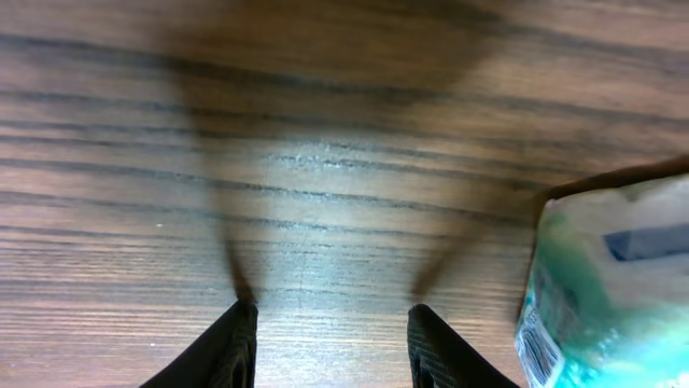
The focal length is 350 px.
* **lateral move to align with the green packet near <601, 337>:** right 0.043 m
